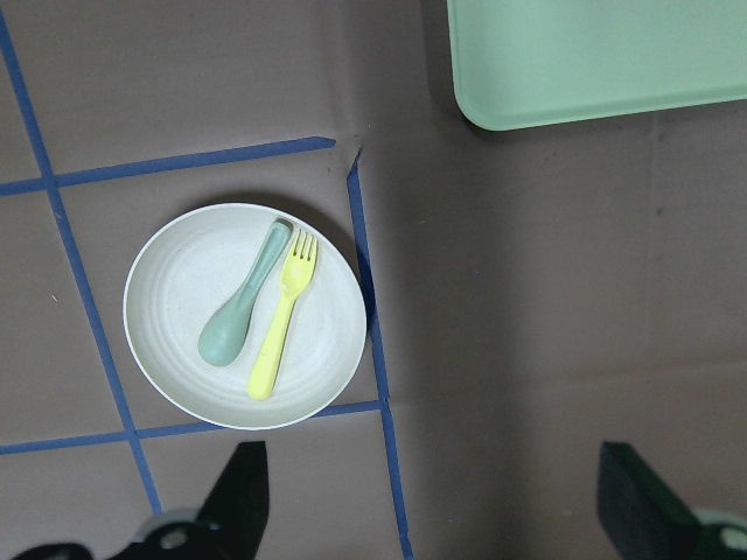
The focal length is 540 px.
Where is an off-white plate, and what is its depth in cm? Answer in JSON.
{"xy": [175, 302], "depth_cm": 46.5}
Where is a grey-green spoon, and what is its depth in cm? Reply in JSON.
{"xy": [239, 312], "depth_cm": 46.6}
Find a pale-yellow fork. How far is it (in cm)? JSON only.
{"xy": [283, 314], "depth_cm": 46.2}
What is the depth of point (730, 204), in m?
0.44
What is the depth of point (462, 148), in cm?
42.5
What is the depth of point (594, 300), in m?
0.47
